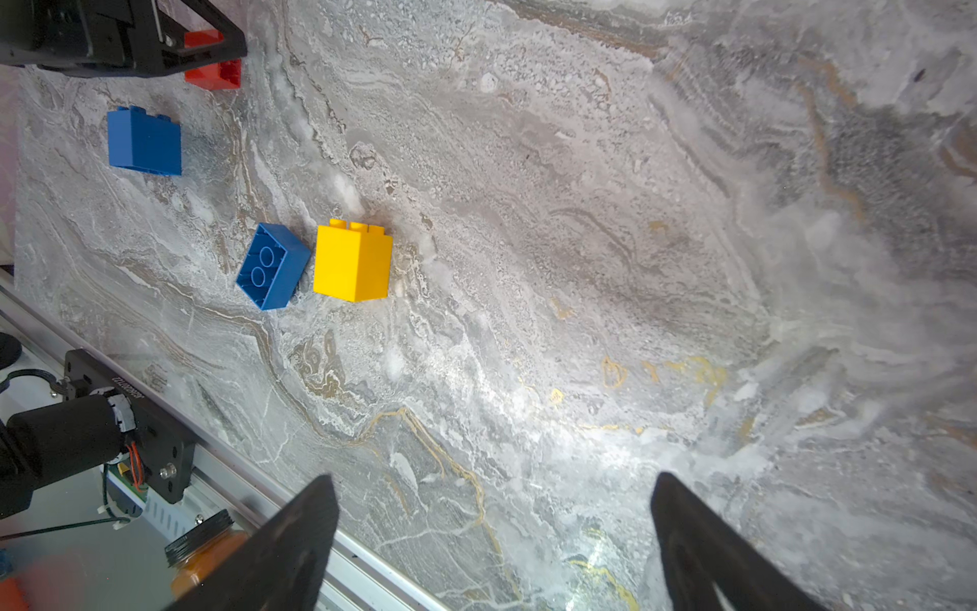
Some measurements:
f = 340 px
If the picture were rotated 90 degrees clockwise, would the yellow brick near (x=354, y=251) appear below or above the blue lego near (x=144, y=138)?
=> below
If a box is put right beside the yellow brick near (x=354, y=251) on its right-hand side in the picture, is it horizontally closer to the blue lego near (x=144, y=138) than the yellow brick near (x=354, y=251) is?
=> no
